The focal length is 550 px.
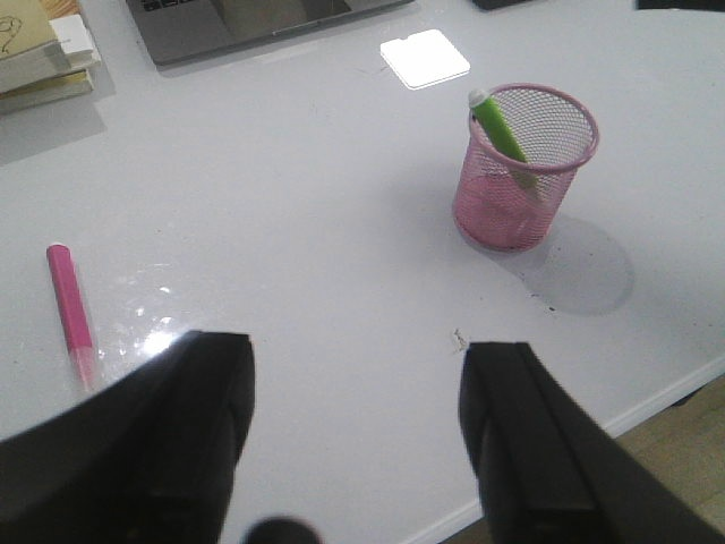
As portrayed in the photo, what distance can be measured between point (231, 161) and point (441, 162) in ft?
0.613

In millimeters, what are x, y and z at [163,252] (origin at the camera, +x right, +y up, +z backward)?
(-156, -4, -434)

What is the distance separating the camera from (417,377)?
37.8 cm

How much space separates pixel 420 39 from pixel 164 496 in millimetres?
601

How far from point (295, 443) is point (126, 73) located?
0.414m

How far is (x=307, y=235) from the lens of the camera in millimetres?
448

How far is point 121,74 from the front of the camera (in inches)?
22.08

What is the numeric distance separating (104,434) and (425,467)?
0.299 m

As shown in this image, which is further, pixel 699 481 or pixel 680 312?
pixel 699 481

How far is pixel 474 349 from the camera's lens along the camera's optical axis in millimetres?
108

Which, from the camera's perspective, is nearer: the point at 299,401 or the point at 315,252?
the point at 299,401

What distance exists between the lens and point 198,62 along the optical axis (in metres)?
0.574

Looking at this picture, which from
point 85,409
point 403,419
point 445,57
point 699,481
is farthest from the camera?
point 699,481

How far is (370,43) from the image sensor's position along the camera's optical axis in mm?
601

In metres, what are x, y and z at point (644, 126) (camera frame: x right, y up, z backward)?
(0.267, 0.115, -0.533)

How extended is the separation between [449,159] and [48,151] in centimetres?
35.6

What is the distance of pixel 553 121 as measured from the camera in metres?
0.413

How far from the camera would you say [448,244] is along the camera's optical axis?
0.445 m

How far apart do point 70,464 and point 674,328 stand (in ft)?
1.401

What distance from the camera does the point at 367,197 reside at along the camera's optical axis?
473 mm

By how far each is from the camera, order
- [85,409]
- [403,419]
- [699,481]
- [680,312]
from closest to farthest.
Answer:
[85,409] → [403,419] → [680,312] → [699,481]

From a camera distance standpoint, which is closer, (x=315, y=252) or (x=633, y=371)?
(x=633, y=371)

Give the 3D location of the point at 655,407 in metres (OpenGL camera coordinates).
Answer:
(0.193, -0.106, -0.371)
